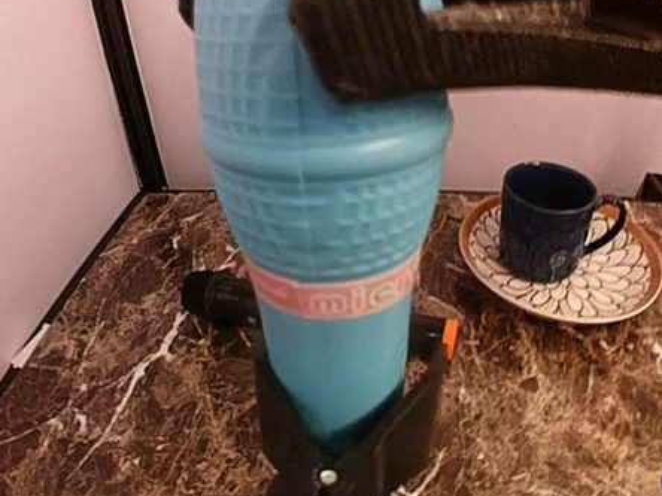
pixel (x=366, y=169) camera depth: 7.4 cm
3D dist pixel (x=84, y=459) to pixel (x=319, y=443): 31.5 cm
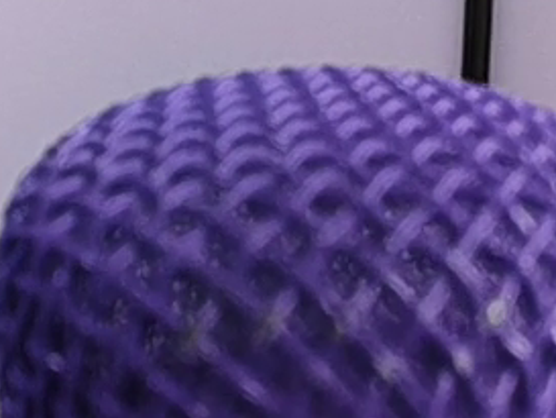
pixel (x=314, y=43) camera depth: 74.7 cm
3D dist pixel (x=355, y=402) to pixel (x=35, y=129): 54.4 cm
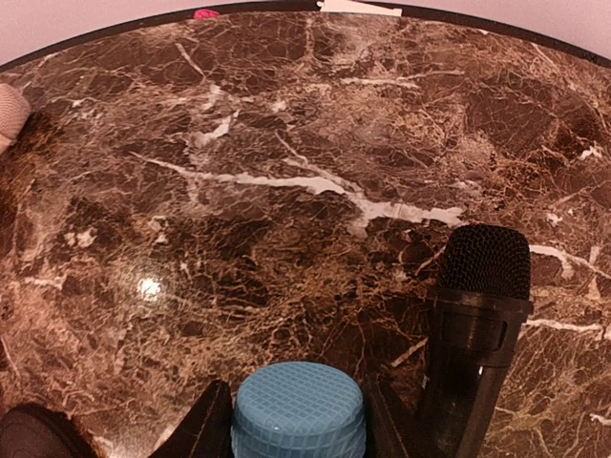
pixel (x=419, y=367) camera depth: 14.9 cm
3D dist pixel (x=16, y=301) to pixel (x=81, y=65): 19.4 cm
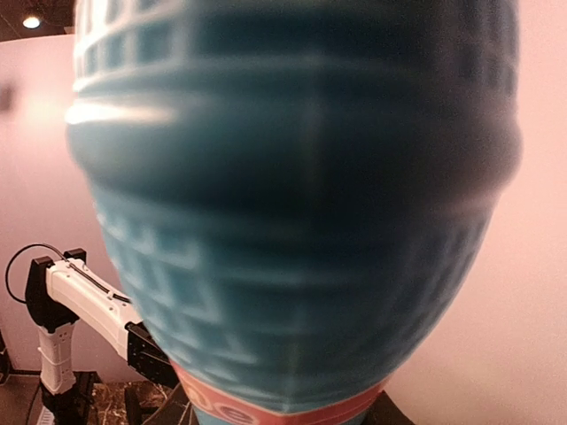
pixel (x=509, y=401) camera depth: 35.3 cm
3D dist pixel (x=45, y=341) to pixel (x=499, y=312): 79.2 cm
